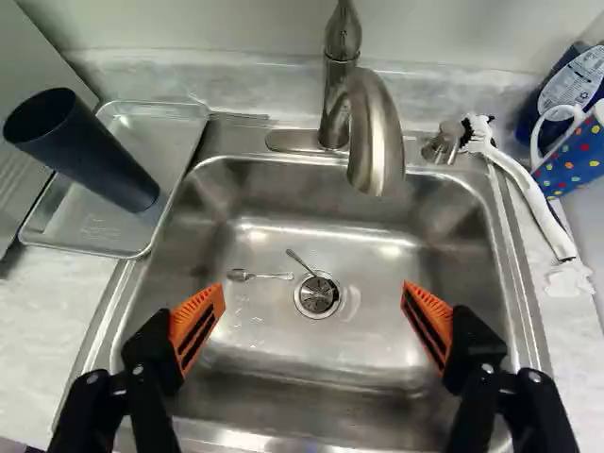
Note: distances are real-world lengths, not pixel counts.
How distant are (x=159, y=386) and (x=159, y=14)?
0.533m

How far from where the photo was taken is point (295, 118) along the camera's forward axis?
46.3 centimetres

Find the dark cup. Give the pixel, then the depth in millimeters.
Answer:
(88, 150), 258 millimeters

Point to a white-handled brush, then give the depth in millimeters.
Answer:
[528, 193], 364 millimeters

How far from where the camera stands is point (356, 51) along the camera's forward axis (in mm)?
278

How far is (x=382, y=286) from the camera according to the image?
0.496 metres

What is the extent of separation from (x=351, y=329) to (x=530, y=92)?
0.536m

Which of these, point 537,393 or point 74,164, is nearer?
point 537,393

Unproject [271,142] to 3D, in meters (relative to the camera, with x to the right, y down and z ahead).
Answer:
(-0.074, -0.178, 0.431)

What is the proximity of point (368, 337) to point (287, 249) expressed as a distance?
25.8cm

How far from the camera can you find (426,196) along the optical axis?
1.427 feet

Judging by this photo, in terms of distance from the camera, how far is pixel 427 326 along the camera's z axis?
14.0cm

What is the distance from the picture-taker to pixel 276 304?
490mm

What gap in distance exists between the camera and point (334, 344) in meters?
0.453

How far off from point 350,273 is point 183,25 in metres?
0.552

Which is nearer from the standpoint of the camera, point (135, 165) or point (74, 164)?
point (74, 164)

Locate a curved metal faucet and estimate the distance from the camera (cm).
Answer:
(374, 124), 18.3 cm

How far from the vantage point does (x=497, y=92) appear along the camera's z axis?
380 mm

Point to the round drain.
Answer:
[317, 296]

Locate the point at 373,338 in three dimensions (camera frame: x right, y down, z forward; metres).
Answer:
(0.127, 0.208, 0.453)

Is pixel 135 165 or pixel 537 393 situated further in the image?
pixel 135 165
